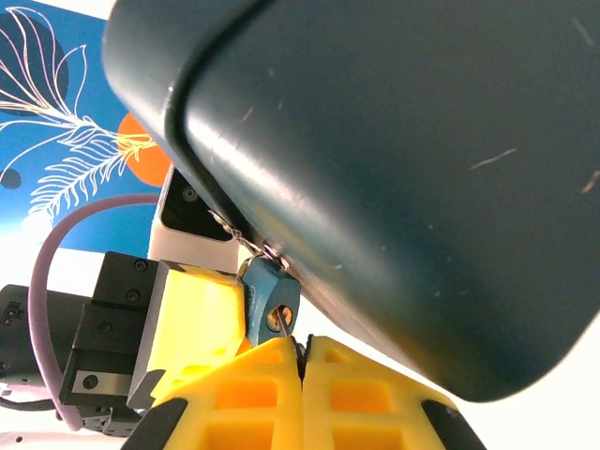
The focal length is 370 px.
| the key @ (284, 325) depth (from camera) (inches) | 5 |
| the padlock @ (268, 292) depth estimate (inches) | 4 |
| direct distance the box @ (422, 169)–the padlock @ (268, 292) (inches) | 3 |
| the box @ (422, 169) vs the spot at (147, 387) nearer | box @ (422, 169) |
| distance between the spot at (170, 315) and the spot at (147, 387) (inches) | 1 |
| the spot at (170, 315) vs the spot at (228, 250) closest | spot at (170, 315) |
